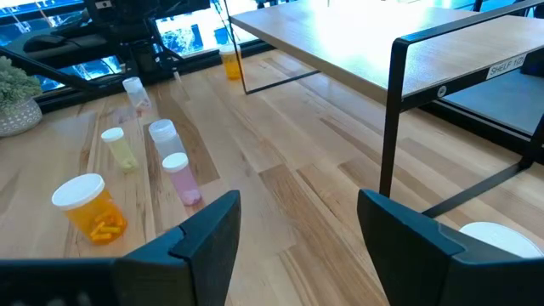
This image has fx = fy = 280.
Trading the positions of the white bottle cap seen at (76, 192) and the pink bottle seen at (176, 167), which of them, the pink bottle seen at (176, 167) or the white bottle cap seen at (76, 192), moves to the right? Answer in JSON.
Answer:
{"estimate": "the white bottle cap"}
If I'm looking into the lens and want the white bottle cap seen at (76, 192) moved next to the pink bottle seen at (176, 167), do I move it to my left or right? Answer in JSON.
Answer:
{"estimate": "left"}
